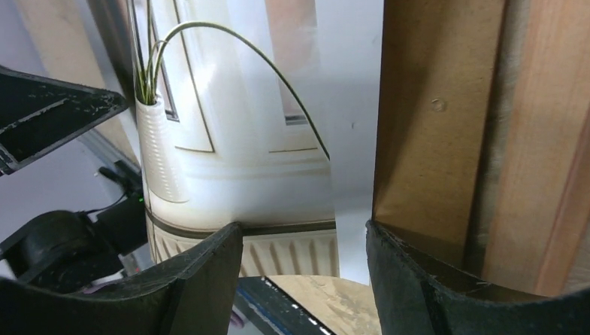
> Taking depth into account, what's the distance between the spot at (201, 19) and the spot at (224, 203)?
about 7.2 cm
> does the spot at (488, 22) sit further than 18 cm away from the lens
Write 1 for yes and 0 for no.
0
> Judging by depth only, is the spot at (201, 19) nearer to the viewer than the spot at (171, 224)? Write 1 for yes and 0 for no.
1
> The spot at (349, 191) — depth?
about 13.0 cm
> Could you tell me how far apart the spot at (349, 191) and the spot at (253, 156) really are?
about 4.0 cm
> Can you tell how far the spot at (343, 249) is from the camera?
about 14.7 cm
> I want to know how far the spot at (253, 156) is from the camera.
about 12.7 cm
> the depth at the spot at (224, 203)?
about 14.1 cm
